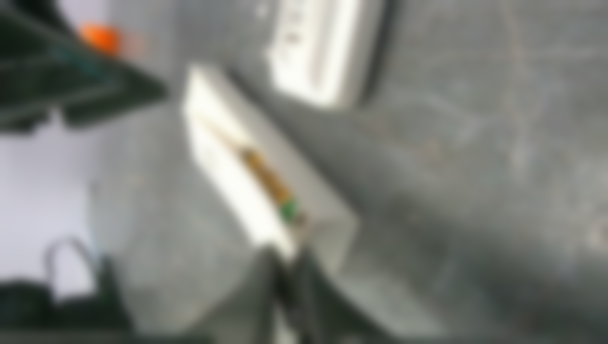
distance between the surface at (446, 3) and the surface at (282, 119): 9.8 centimeters
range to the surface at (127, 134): 51.0 centimeters
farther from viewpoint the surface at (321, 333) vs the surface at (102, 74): The surface at (102, 74)
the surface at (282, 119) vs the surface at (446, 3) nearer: The surface at (446, 3)
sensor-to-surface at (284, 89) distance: 17.9 centimeters
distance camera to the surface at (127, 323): 50.5 centimeters
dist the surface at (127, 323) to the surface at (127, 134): 22.0 centimeters
